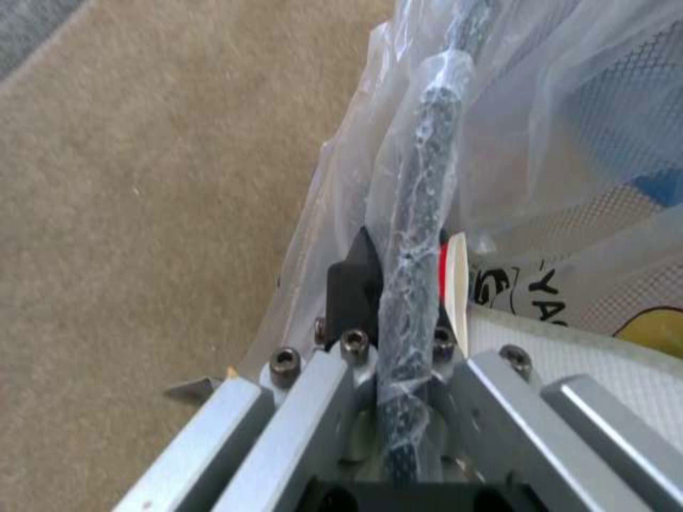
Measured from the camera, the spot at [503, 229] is 10.0in away.
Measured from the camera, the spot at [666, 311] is 7.4in away.
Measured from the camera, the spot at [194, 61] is 16.7in away.
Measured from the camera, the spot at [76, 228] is 13.2in away.
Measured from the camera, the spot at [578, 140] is 7.6in away.
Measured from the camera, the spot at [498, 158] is 8.6in away.
